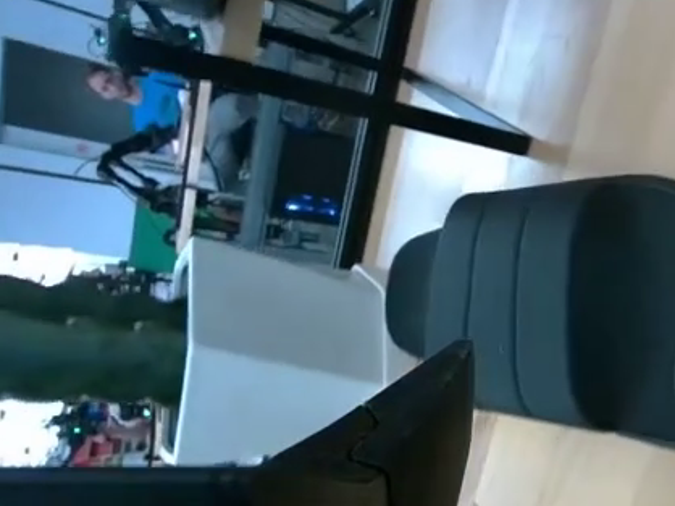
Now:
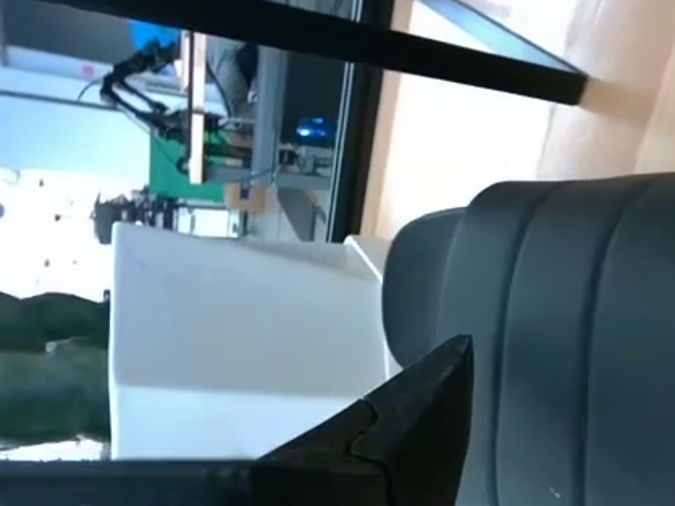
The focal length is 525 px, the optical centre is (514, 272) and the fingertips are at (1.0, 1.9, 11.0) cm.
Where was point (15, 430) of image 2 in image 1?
[102, 391]
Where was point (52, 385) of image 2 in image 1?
[134, 358]
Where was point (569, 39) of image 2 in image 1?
[521, 114]
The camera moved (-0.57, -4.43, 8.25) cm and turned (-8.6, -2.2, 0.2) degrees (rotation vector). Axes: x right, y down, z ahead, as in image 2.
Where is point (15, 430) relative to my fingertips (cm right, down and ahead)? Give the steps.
Same point in image 1: (102, 391)
Lens distortion: small
With the camera's turn undone = (102, 391) rotated by (8.6, 2.2, -0.2) degrees = (142, 309)
Disparity in x = 142 − 15 = 127 px
Pixels from centre = 142 − 514 = -372 px
Depth = (focal length × move right − pixels from centre × move ahead) ÷ disparity = (525 × (-0.57) − (-372) × 8.25) ÷ 127 = (-299.25 − (-3069)) ÷ 127 = 2769.75 ÷ 127 = 21.8 cm
Right of the camera ≈ -21.0 cm
Down from the camera ≈ 6.7 cm
From the fingertips = (right, down, depth) − fingertips = (-21.0, 6.7, 21.8) − (1.0, 1.9, 11.0) = (-22.0, 4.8, 10.8) cm
Between the fingers? no
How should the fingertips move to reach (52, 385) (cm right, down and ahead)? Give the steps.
Same point in image 1: (134, 358)
Lens distortion: small
With the camera's turn undone = (134, 358) rotated by (8.6, 2.2, -0.2) degrees = (169, 278)
Disparity in x = 169 − 52 = 117 px
Pixels from centre = 169 − 514 = -345 px
Depth = (focal length × move right − pixels from centre × move ahead) ÷ disparity = (525 × (-0.57) − (-345) × 8.25) ÷ 117 = (-299.25 − (-2846.25)) ÷ 117 = 2547 ÷ 117 = 21.8 cm
Right of the camera ≈ -19.5 cm
Down from the camera ≈ 4.8 cm
From the fingertips = (right, down, depth) − fingertips = (-19.5, 4.8, 21.8) − (1.0, 1.9, 11.0) = (-20.5, 2.9, 10.8) cm
Between the fingers? no
